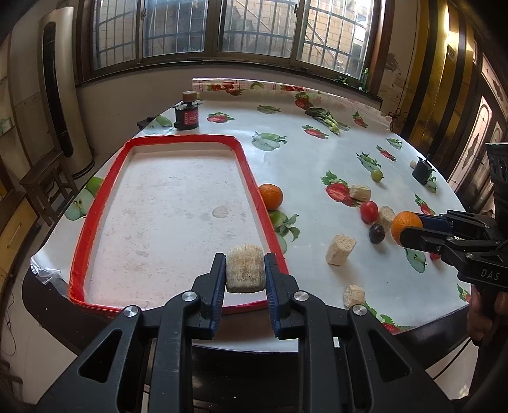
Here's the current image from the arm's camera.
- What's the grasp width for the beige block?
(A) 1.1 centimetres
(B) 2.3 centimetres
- (B)
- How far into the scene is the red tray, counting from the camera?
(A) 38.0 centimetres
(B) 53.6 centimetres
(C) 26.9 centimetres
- (C)
